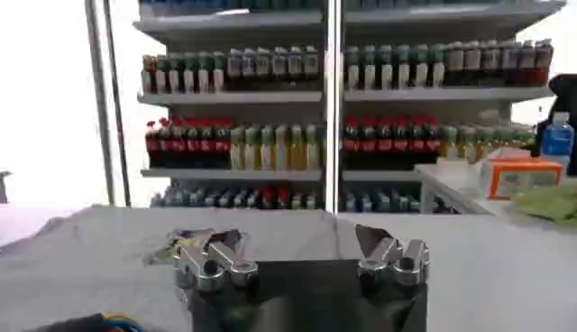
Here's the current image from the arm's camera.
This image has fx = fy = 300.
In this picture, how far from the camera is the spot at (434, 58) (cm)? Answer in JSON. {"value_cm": 119.4}
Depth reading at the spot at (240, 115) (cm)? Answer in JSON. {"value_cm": 140.2}
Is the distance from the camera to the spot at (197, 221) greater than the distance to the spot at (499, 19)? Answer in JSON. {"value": false}
